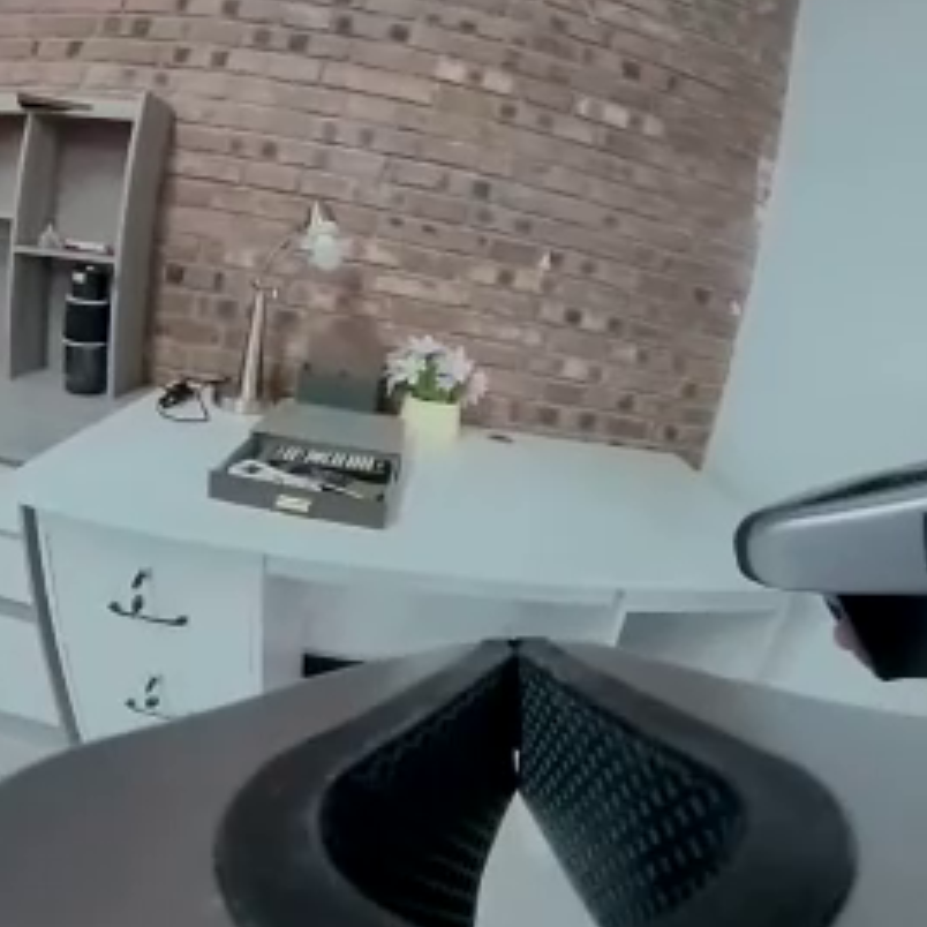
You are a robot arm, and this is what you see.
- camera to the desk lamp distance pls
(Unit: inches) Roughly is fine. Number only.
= 34
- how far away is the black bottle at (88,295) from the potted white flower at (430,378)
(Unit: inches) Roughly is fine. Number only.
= 28
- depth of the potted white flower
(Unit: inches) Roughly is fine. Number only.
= 39
